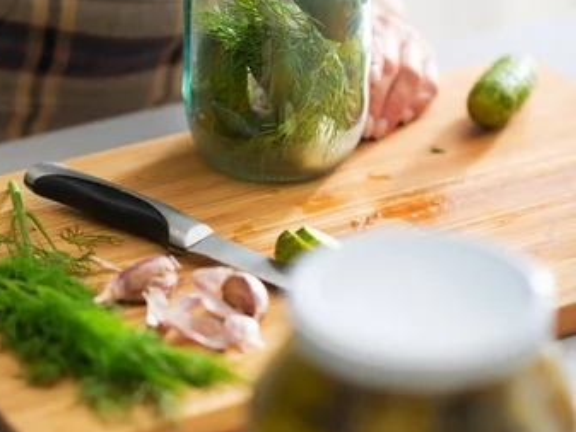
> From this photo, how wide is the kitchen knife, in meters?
Best guess: 0.02 m.
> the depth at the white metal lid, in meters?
Roughly 0.94 m.
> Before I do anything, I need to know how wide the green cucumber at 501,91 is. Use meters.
Looks like 0.03 m.
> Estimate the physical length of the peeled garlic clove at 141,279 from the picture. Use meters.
Roughly 0.05 m at its longest.
